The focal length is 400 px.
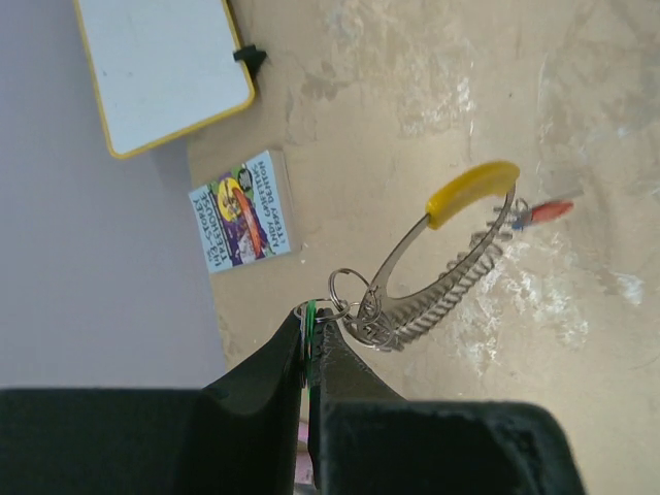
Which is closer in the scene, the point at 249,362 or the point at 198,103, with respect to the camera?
the point at 249,362

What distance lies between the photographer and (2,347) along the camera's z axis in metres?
0.468

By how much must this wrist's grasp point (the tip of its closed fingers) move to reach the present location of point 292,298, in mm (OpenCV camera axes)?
(-48, 38, 383)

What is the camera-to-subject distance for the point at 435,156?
0.379 metres

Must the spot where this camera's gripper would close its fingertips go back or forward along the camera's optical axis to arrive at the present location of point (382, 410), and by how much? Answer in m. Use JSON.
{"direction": "back", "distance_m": 0.115}

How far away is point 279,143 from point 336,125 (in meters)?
0.098

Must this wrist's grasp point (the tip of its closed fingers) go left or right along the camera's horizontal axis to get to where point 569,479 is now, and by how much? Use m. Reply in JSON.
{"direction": "right", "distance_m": 0.026}

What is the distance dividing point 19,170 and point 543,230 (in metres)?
0.612

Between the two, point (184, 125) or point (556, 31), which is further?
point (184, 125)

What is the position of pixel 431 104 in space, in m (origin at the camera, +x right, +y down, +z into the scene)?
(0.091, -0.138, 0.377)

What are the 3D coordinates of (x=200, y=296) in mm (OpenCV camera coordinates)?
(-220, 74, 655)

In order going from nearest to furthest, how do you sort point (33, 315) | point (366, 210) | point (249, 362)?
point (249, 362), point (366, 210), point (33, 315)

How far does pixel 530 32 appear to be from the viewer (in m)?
0.316

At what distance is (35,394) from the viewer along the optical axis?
0.034 metres

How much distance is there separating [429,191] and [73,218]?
47.7 centimetres

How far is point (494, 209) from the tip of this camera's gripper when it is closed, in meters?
0.243

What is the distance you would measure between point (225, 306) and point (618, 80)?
0.558 metres

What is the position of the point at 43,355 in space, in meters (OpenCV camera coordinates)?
(-0.364, 0.130, 0.494)

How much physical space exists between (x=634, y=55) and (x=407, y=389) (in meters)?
0.344

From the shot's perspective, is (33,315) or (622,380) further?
(33,315)

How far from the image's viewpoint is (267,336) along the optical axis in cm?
57.2

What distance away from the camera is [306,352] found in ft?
0.340

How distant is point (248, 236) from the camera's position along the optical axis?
0.549m

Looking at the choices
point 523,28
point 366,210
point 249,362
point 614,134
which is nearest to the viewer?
point 249,362

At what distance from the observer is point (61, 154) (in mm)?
549

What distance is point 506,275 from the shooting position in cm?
34.5

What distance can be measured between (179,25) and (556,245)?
536 millimetres
